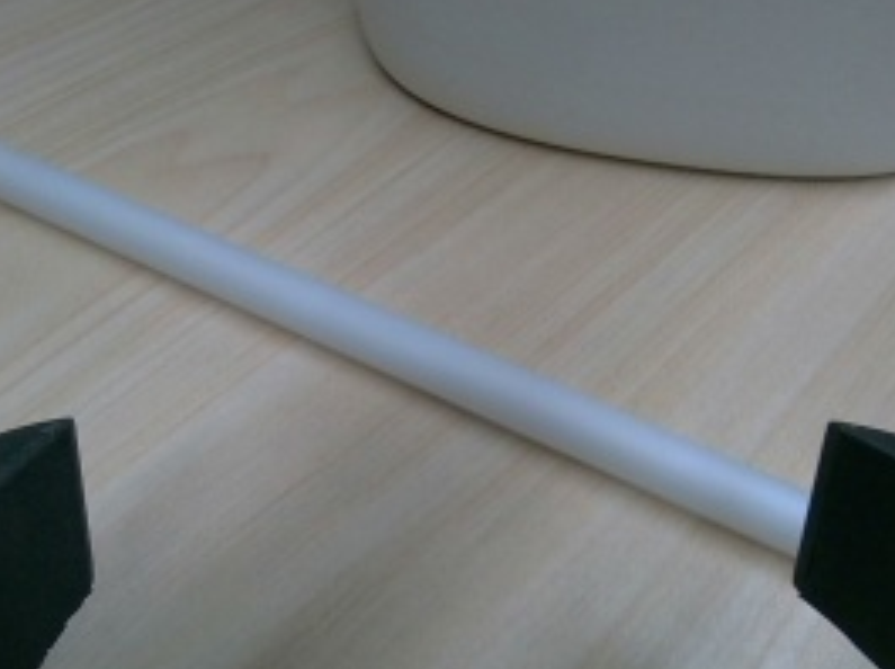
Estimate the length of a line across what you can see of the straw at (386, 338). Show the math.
True size ≈ 1.1 cm
Opposite edges: (374, 365), (396, 316)
Size in pixels = √((396 − 374)² + (365 − 316)²) = 54 px
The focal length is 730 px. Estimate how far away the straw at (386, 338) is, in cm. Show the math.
Distance = focal length × true size ÷ size in pixels = 730 × 1.1 ÷ 54 = 14.9 cm
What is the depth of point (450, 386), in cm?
14.5
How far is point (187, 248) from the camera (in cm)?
15.7
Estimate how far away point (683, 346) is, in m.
0.157
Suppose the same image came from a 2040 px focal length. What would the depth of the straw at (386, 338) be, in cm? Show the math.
Distance = focal length × true size ÷ size in pixels = 2040 × 1.1 ÷ 54 = 41.6 cm
